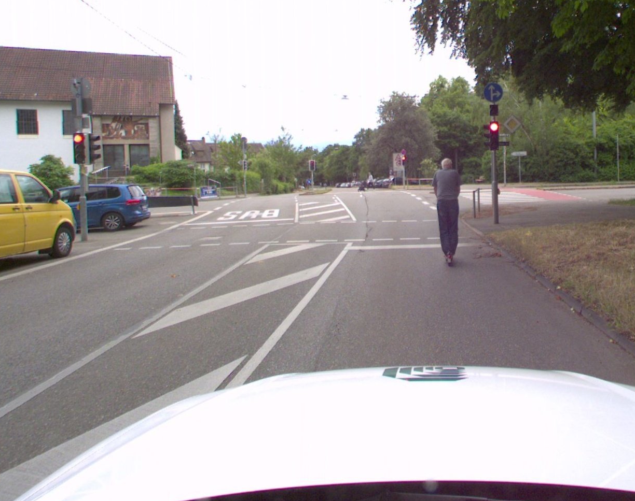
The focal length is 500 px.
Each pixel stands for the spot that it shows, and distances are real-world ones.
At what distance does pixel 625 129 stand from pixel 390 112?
24589 millimetres

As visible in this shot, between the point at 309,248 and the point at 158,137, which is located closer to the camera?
the point at 309,248

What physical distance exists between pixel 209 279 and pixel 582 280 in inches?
221

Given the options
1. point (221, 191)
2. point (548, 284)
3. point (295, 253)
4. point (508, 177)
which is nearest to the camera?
point (548, 284)

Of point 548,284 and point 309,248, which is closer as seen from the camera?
point 548,284

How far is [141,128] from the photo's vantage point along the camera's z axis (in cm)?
4894

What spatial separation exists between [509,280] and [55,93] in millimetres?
50108

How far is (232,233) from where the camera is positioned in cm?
1577

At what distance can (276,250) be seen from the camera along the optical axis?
1153 cm

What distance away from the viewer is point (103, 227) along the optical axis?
1868cm

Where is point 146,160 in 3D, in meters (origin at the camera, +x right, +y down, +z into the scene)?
(-15.13, -8.42, 49.70)

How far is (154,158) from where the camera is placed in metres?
48.7

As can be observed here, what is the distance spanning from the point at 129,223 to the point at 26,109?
119 feet

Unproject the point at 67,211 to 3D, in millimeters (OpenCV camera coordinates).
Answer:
(-5457, -968, 12720)

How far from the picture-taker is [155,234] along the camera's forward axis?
1707cm

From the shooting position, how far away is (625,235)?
7.99 m

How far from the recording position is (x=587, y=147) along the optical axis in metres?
40.4

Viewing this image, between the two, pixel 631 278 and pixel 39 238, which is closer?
pixel 631 278

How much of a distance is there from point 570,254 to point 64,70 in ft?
177

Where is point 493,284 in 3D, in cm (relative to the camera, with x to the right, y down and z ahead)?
(257, 51, 705)

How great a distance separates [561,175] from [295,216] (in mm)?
31313

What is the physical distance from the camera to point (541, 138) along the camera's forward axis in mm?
41166

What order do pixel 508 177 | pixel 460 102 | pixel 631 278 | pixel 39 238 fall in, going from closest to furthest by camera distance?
pixel 631 278 → pixel 39 238 → pixel 508 177 → pixel 460 102
